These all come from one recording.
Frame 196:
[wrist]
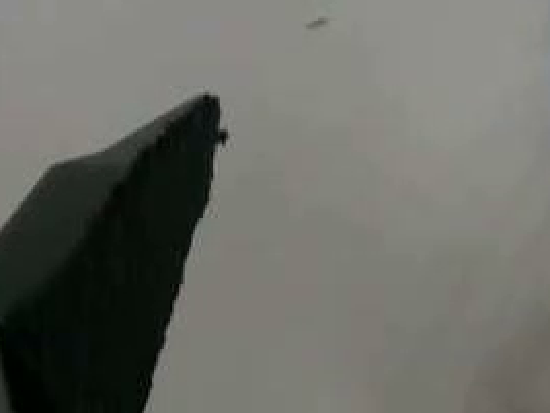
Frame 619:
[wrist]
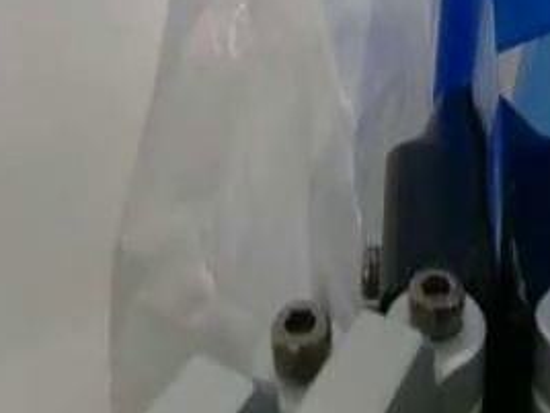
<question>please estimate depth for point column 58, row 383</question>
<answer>Roughly 39.9 cm.</answer>
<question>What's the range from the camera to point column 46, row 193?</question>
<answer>Roughly 33.0 cm.</answer>
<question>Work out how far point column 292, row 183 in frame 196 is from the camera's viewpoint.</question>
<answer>Roughly 39.6 cm.</answer>
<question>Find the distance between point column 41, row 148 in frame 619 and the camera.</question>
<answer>Roughly 31.5 cm.</answer>
